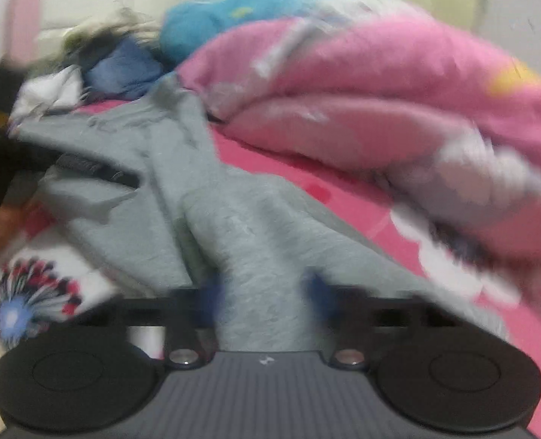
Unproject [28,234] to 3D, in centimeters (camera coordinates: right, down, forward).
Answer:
(-28.8, 1.5, 24.1)

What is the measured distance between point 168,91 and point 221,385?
58.3 centimetres

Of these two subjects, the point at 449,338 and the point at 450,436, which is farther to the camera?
the point at 449,338

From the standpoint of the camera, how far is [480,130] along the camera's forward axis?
0.314m

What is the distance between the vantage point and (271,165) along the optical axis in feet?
1.501

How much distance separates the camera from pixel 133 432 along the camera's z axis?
36 millimetres

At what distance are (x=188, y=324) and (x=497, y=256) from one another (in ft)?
1.411

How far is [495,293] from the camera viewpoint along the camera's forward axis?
27.6 centimetres

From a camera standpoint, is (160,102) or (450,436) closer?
(450,436)

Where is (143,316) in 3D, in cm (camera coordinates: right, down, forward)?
(-4.2, 3.1, 8.1)

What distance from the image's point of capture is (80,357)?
52 mm

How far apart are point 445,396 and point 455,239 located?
0.396 m

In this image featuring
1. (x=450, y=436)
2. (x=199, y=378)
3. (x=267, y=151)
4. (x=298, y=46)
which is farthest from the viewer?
(x=267, y=151)

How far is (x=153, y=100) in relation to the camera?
53.4 centimetres

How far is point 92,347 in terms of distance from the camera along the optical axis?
0.183 ft

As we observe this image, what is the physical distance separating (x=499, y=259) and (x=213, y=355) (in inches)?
16.96

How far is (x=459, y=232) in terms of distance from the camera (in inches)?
14.26

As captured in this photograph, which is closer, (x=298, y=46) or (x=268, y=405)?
(x=268, y=405)

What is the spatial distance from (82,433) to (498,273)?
17.77 inches

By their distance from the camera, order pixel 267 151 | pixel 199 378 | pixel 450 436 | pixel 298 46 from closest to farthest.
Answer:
pixel 450 436
pixel 199 378
pixel 298 46
pixel 267 151

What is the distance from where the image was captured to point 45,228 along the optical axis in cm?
26.0

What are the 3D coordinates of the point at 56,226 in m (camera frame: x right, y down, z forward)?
(-0.260, 0.006, 0.268)

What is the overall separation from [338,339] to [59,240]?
316mm
